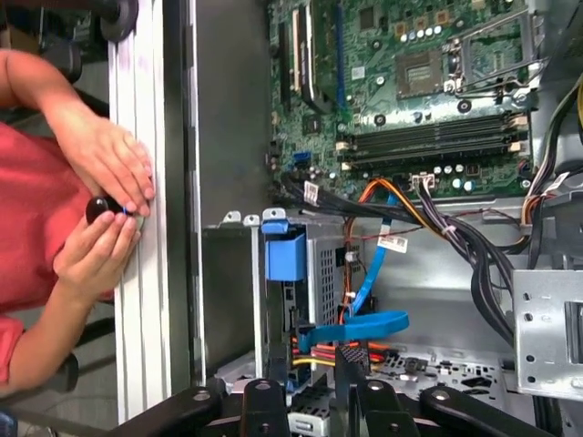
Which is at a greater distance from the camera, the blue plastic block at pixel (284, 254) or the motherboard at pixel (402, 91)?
motherboard
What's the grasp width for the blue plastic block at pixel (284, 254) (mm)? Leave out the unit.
27
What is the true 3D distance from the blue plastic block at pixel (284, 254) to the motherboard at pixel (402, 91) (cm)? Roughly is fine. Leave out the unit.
21
